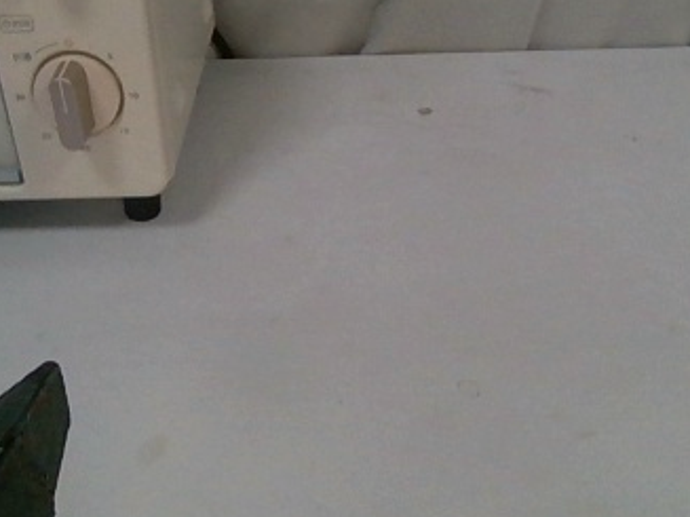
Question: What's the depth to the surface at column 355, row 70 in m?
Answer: 0.536 m.

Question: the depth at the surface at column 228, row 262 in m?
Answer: 0.373 m.

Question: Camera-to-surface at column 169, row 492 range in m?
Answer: 0.273 m.

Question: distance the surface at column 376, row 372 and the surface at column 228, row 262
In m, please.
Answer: 0.093 m.

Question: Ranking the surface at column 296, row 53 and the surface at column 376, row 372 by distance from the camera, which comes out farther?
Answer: The surface at column 296, row 53.

